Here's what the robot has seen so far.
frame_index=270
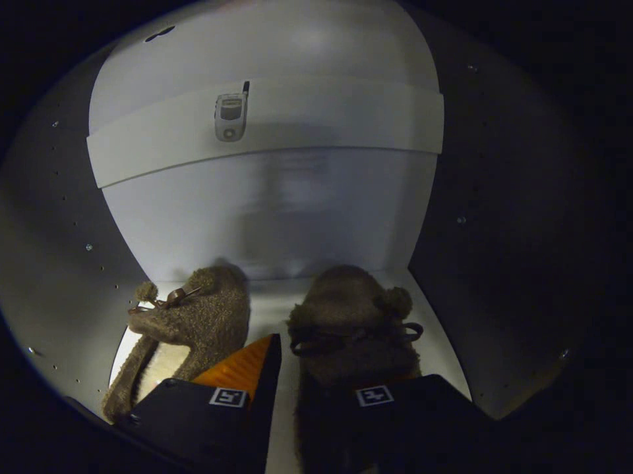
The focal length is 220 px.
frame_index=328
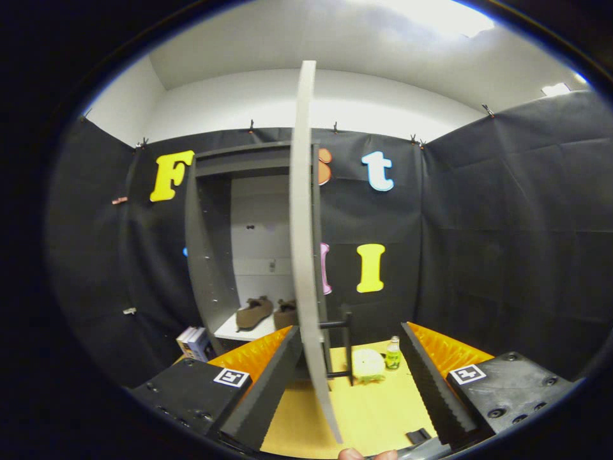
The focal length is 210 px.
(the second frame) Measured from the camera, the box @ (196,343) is 59.4 cm away.
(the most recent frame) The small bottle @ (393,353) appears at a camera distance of 51.1 cm.
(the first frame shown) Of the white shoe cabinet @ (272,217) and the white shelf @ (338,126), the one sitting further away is the white shoe cabinet.
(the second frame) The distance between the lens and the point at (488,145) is 60.7 cm.
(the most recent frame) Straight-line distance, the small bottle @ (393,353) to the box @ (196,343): 70.1 cm.
